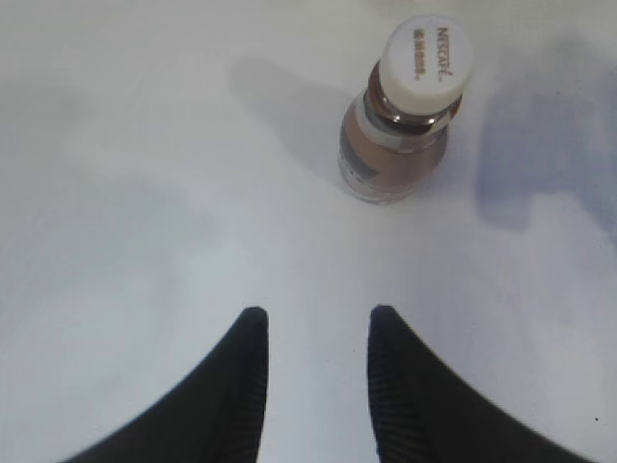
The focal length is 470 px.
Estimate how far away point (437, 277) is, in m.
0.317
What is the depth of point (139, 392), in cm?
31.7
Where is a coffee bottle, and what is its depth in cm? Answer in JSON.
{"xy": [405, 111], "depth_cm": 18.0}
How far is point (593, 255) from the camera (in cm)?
31.3
